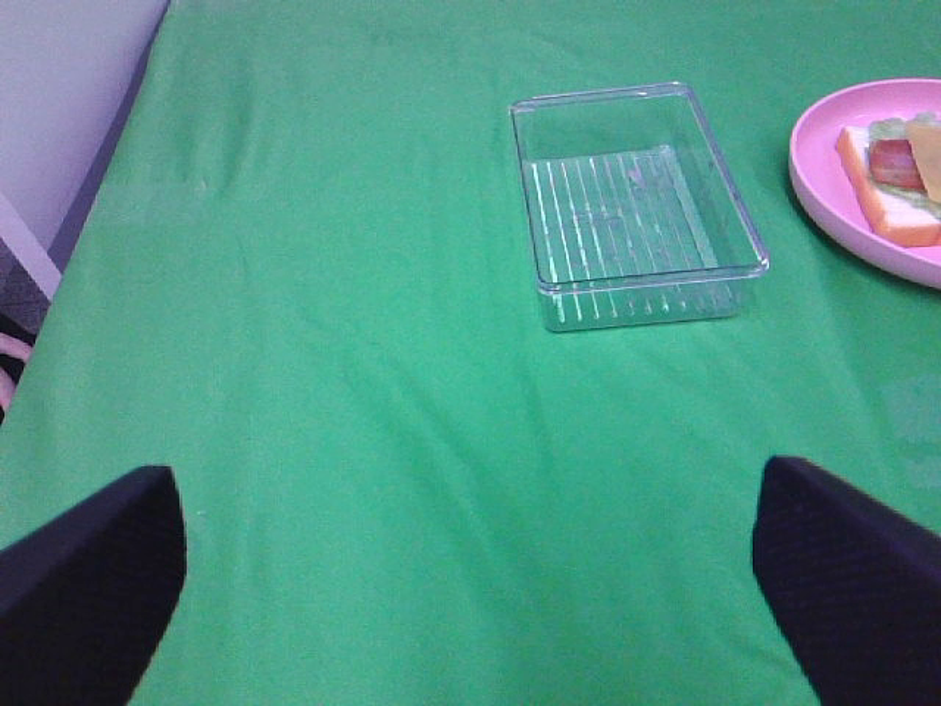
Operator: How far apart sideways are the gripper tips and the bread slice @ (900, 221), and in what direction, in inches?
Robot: 10.9 to the right
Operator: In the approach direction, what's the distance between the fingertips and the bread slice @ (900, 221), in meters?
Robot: 0.348
